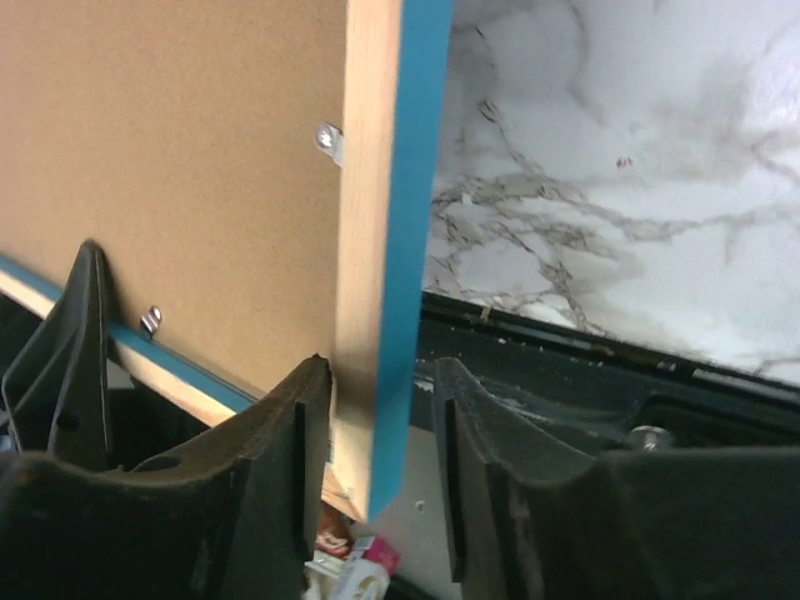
Q: Where is the board @ (159, 121) left-right relative to the gripper fingers, and how far? Measure in m. Tell me briefly.
A: Roughly 0.081 m left for the board @ (159, 121).
Q: Quick check: fingertips to the board @ (159, 121), along the approach axis, how far? Measure in m. Answer in a sentence.
A: It's 0.081 m.
